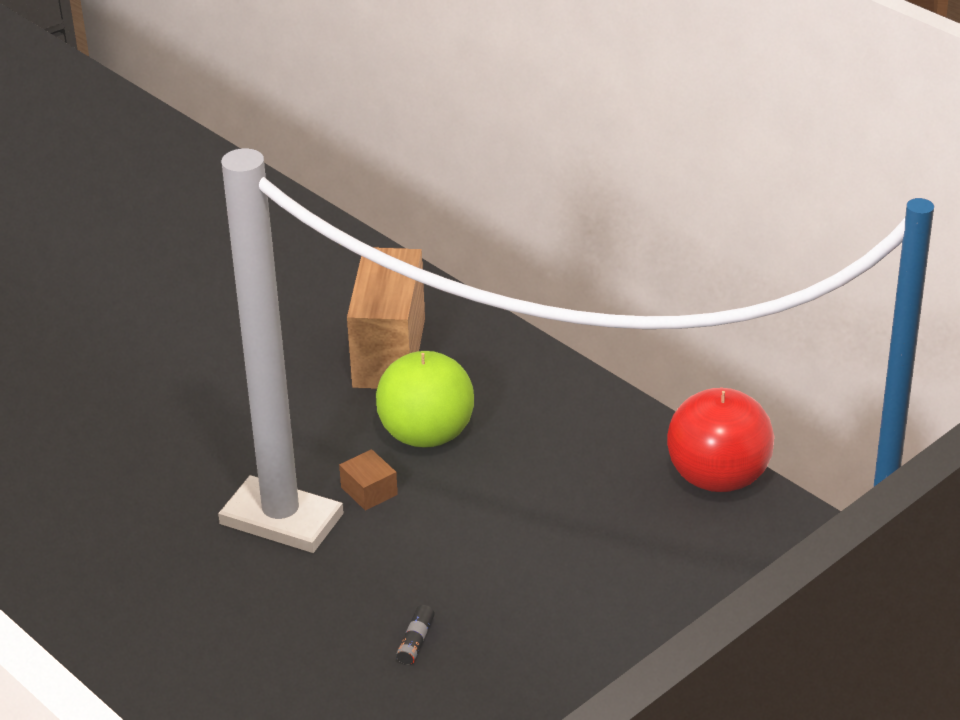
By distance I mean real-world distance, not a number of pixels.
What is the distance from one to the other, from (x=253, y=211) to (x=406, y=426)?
292 mm

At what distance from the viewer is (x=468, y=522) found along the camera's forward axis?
1.70 metres

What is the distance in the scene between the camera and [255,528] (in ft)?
5.54

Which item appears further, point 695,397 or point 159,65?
point 159,65

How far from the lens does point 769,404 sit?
2.28m

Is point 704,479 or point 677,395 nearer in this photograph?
point 704,479

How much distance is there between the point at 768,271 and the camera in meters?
2.19

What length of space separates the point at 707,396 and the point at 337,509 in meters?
0.30

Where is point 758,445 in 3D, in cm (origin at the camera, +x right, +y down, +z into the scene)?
(21.7, 6.7, 167.9)

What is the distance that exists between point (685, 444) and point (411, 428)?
0.22 m

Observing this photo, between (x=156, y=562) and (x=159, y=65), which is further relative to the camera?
(x=159, y=65)

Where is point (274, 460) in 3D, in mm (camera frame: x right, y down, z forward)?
(-158, 77, 1650)

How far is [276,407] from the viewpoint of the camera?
1620mm

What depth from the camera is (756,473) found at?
1.69 metres

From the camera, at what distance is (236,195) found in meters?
1.50

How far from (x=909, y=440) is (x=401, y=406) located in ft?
2.12

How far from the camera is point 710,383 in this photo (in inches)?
92.24

